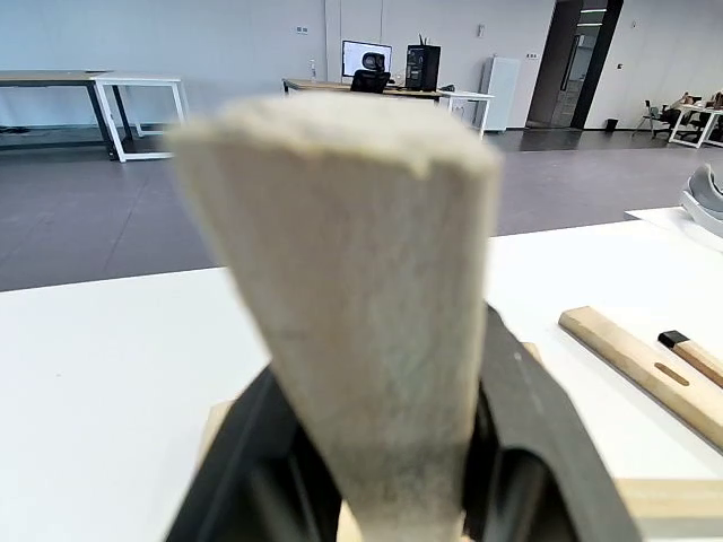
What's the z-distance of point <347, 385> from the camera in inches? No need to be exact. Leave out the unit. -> 2
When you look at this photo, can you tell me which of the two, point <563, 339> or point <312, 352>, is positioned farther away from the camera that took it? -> point <563, 339>
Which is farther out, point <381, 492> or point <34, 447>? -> point <34, 447>
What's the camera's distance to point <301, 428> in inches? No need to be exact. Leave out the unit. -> 2
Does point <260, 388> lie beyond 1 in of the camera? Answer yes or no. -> yes
